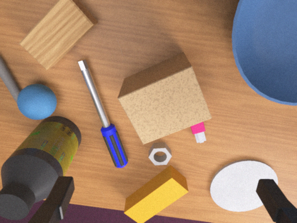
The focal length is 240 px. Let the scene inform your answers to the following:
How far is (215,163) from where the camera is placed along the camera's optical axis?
0.319 meters

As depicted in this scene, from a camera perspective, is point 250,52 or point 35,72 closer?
point 250,52

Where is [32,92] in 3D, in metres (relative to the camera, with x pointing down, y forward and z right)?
(-0.020, 0.245, -0.121)

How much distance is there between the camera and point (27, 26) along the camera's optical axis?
0.248m

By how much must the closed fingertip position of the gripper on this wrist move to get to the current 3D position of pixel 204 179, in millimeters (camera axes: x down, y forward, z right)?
(62, 224, 71)

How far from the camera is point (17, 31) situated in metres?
0.250

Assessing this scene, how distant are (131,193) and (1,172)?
7.00 inches

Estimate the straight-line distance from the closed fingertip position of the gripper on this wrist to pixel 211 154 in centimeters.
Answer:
22.1

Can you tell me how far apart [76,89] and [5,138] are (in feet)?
0.399

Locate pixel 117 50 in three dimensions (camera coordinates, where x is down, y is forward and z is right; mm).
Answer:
(-66, 256, -34)

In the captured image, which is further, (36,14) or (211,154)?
(211,154)

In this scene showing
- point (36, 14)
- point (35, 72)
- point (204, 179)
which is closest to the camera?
point (36, 14)

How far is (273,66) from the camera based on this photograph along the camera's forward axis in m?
0.253

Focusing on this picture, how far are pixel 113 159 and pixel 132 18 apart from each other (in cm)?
16.7

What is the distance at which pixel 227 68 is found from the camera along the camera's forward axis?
10.36 inches

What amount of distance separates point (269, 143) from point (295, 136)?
1.27 inches

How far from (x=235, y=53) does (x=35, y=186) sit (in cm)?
21.8

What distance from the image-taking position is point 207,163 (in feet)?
1.048

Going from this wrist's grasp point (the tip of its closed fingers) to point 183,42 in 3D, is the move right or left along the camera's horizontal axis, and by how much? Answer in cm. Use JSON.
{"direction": "right", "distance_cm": 3.0}

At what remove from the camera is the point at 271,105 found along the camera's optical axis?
28.2cm

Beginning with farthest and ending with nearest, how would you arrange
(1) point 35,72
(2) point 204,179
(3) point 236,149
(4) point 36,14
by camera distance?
(2) point 204,179, (3) point 236,149, (1) point 35,72, (4) point 36,14

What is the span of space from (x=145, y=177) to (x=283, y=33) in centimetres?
24.0

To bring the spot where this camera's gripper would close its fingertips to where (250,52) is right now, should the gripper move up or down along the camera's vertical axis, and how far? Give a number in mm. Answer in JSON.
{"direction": "up", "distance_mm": 93}

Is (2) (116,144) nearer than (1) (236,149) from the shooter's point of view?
Yes

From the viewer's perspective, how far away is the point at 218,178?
0.325m

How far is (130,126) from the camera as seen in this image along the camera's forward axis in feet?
0.974

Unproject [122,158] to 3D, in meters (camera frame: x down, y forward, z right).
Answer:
(0.059, 0.298, -0.033)
